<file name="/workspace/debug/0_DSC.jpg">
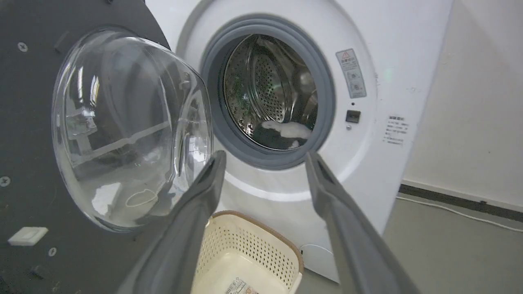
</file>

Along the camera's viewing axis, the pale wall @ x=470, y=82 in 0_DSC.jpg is 62.3 centimeters out.
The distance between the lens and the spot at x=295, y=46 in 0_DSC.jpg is 35.2 centimeters.
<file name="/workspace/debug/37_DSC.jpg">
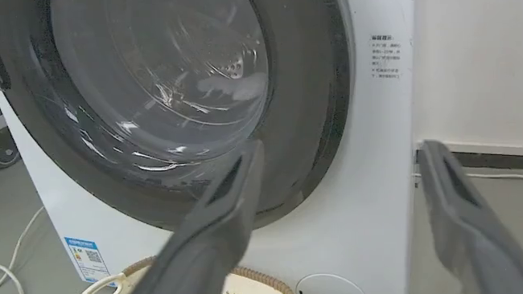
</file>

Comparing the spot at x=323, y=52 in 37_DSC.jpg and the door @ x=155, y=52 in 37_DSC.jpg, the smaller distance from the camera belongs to the spot at x=323, y=52 in 37_DSC.jpg.
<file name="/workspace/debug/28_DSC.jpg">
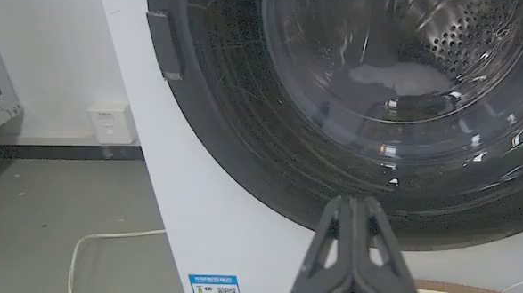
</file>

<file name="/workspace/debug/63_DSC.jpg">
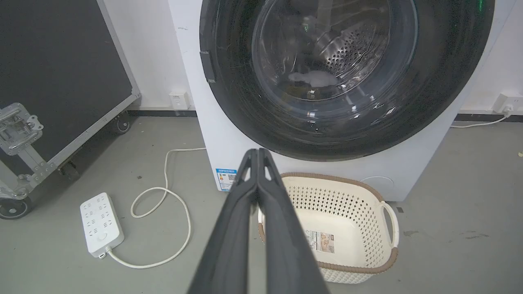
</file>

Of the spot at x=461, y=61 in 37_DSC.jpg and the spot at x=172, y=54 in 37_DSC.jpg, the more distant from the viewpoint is the spot at x=461, y=61 in 37_DSC.jpg.
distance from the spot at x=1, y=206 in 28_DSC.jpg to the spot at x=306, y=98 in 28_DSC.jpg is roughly 95.4 centimeters
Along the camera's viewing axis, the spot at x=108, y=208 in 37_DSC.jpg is 67.9 centimeters out.
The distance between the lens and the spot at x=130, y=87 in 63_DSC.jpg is 108.1 centimeters.
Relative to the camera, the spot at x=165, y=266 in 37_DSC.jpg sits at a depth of 7.5 centimeters.
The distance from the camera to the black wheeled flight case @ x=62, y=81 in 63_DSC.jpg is 71.2 centimeters.
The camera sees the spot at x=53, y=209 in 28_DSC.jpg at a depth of 110.6 centimeters.
